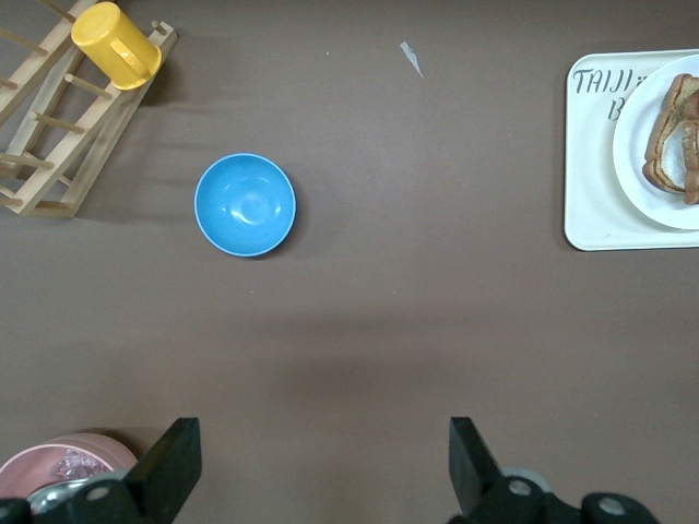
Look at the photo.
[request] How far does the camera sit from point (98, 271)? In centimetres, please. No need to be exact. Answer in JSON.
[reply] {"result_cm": 62}
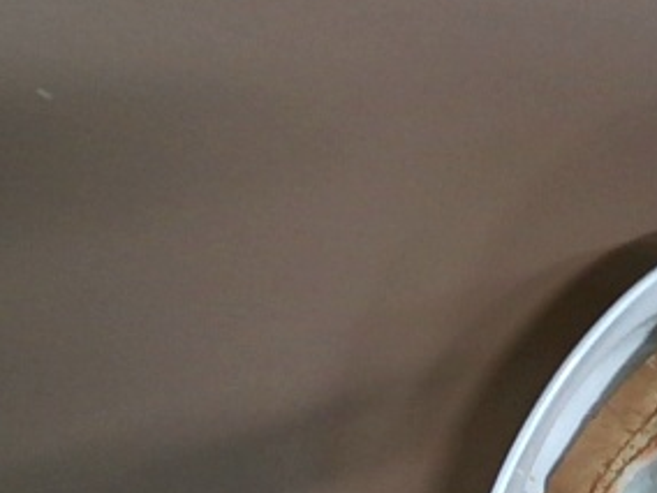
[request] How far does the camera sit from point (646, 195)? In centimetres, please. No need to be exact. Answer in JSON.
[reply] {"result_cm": 31}
